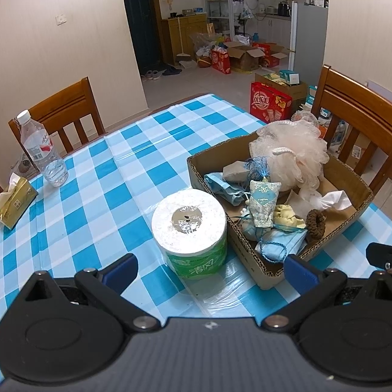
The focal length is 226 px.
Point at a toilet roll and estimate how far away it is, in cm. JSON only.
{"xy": [189, 229], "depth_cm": 28.1}
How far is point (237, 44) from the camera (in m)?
2.845
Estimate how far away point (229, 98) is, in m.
2.302
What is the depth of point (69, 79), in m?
1.454
